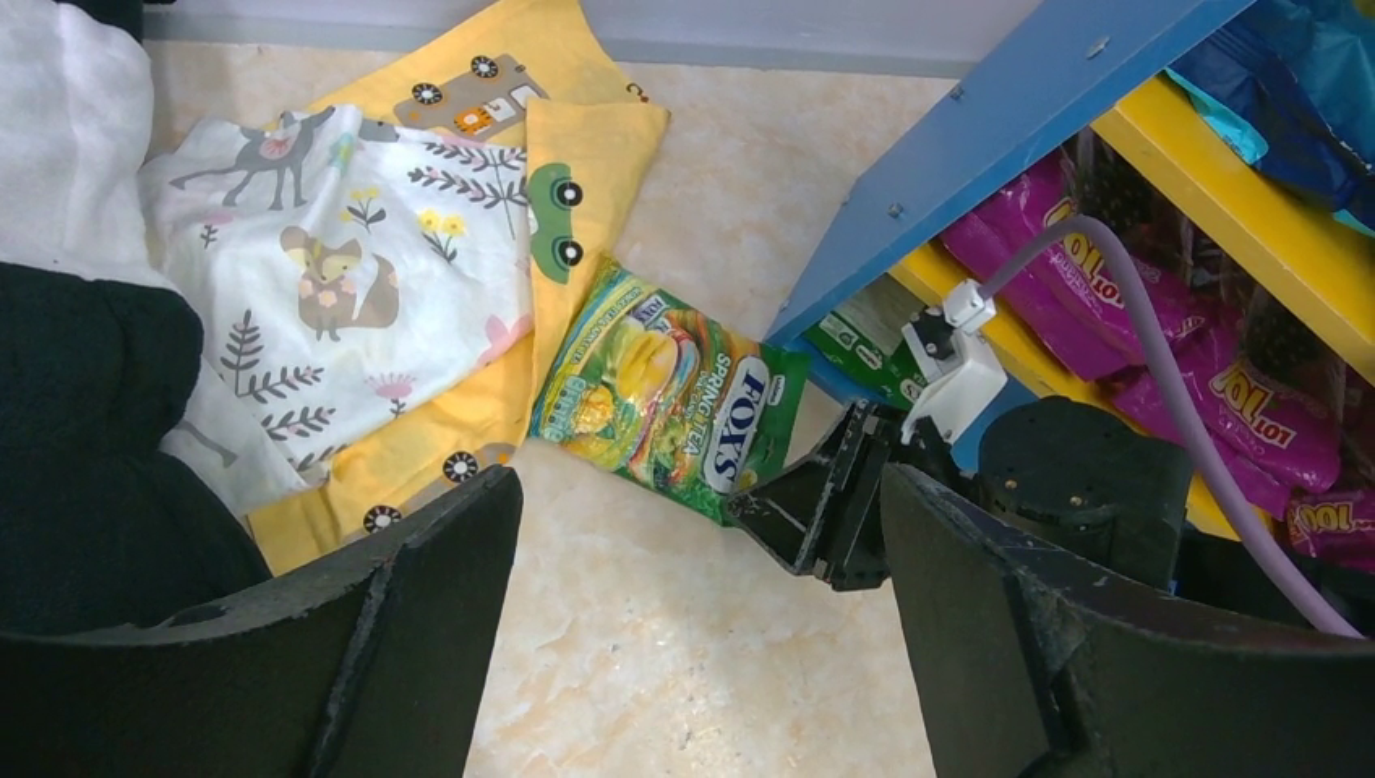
direction to move the purple candy bag located at (1085,355) to reach the green candy bag located at (670,397), left or right: left
For the purple candy bag located at (1085,355) to get to the cloth located at (341,226), it must be dragged across the image to the left.
Considering only the image's vertical axis, the way the cloth located at (341,226) lies from the purple candy bag located at (1085,355) is up.
The vertical direction in the picture that takes the cloth located at (341,226) to the green candy bag located at (670,397) is down.
